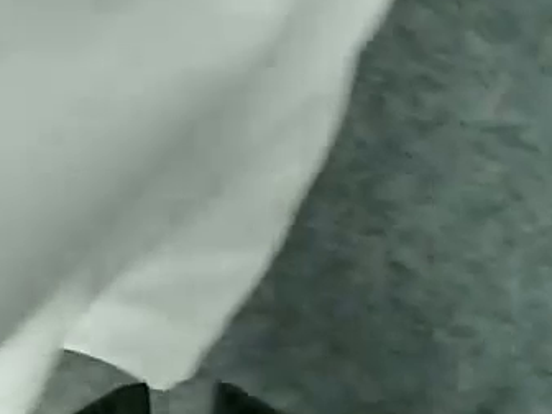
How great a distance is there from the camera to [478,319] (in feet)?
0.648

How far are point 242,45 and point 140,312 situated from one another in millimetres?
67

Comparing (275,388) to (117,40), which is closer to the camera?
(117,40)

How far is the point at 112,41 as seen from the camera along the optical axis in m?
0.156

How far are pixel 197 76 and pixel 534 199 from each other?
8.8cm

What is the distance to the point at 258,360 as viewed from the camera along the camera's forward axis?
0.635ft

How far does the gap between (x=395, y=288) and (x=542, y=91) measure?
0.057 metres

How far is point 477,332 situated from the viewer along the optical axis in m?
0.199

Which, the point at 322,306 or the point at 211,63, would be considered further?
the point at 322,306

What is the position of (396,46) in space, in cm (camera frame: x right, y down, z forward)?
(2.7, -3.5, 17.5)

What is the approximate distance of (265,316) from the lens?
19.0 cm

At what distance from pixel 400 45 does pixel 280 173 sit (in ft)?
0.126

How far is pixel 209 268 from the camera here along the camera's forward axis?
0.585 feet

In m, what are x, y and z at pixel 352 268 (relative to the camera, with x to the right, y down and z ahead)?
(0.019, 0.016, 0.189)

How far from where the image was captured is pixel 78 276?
17.0cm

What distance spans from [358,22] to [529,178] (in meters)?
0.056

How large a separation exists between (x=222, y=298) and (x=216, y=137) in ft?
0.142

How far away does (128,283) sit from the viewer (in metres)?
0.174

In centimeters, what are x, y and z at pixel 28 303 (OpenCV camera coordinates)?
(-5.8, 2.2, 16.9)

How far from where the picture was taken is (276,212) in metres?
0.179
